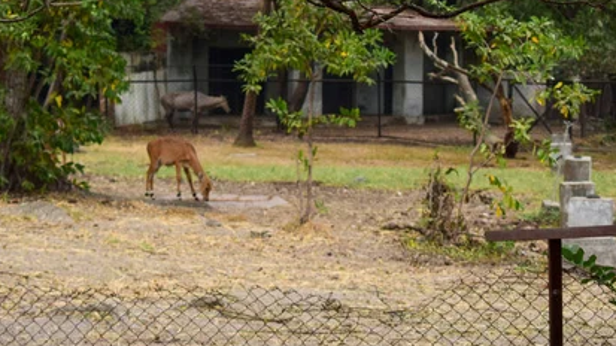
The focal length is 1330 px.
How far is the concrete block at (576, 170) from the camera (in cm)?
1404.7
